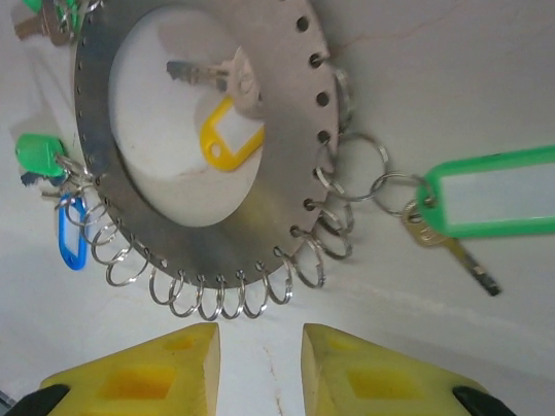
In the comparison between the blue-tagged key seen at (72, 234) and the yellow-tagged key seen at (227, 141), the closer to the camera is the yellow-tagged key.
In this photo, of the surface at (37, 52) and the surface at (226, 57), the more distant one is the surface at (37, 52).
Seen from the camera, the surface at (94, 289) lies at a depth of 22.6 cm.
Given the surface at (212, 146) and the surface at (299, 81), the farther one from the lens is the surface at (212, 146).
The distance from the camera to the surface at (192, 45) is 14.9 cm.
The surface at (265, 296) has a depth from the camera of 16.1 cm.
